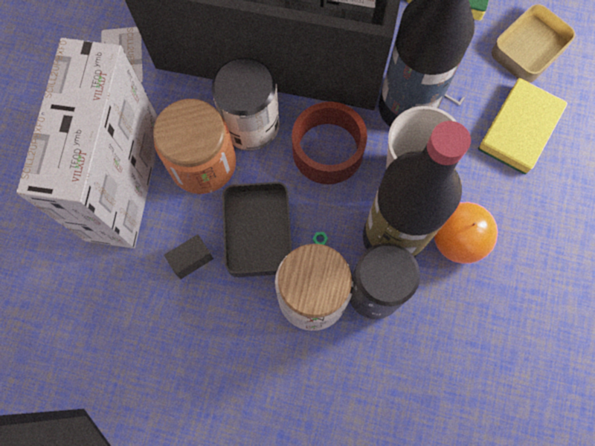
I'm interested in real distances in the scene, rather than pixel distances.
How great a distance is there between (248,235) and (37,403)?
31.3cm

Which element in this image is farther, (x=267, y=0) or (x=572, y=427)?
(x=267, y=0)

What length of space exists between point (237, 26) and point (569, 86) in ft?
1.478

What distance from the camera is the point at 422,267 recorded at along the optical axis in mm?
741

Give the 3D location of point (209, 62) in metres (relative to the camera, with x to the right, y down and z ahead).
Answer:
(-0.112, -0.204, 0.769)

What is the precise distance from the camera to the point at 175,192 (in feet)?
2.520

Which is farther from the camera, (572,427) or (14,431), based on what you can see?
(572,427)

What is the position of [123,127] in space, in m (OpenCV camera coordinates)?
(-0.187, -0.103, 0.651)

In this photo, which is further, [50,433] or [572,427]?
[572,427]

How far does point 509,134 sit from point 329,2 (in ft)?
0.926

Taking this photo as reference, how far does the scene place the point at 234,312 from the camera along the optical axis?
0.727 meters

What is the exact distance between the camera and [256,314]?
72.6 cm

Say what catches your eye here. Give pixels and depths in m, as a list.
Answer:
- can (384, 280): 0.613 m
- bottle (419, 192): 0.530 m

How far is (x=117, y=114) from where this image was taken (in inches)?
24.71

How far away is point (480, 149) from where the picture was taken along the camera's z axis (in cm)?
77.6

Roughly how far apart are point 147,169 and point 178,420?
0.999 feet

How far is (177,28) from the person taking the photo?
70.6cm

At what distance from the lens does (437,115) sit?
679mm
